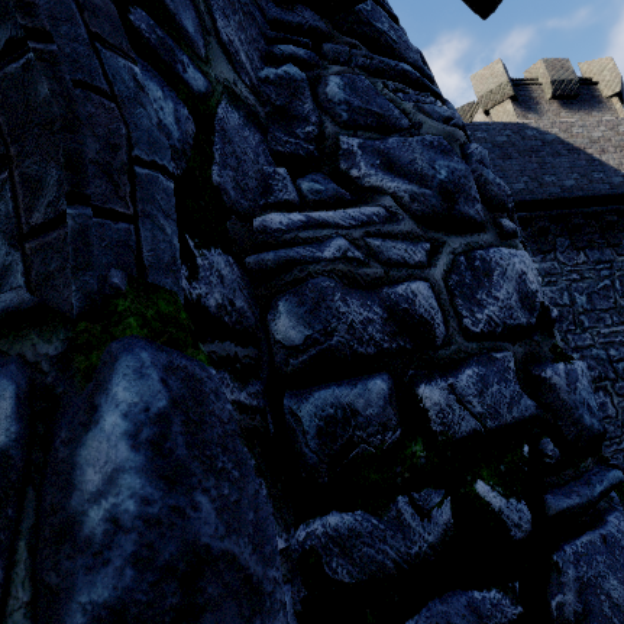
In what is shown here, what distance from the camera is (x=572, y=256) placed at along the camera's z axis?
11.4m

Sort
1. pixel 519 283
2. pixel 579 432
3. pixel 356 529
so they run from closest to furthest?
pixel 356 529 → pixel 579 432 → pixel 519 283

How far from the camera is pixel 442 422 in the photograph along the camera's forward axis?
1644mm

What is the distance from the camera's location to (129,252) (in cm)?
100

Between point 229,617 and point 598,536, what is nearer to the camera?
point 229,617

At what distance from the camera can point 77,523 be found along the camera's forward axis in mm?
766

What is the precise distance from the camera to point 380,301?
167 centimetres

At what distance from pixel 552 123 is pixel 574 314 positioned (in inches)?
216

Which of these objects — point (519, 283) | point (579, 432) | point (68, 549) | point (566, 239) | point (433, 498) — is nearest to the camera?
point (68, 549)

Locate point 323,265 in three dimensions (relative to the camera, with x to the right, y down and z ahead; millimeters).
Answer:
(43, -160, 1562)

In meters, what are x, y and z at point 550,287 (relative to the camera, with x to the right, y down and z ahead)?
(5.89, -0.62, 11.03)

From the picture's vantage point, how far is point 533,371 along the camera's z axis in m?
1.96

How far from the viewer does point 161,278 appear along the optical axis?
3.54 ft

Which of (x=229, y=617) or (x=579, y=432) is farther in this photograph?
(x=579, y=432)

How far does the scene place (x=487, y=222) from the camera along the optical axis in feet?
7.40

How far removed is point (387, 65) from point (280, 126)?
1077 mm

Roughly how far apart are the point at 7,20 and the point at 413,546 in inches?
66.0

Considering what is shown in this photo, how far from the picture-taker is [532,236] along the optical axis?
11.5 metres

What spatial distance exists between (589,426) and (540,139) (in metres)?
12.4

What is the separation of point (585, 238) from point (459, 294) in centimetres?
1188

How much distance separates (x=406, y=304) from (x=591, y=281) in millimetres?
11612

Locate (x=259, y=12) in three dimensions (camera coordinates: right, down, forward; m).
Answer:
(-0.29, -1.68, 2.52)

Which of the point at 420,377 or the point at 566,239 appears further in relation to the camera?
the point at 566,239
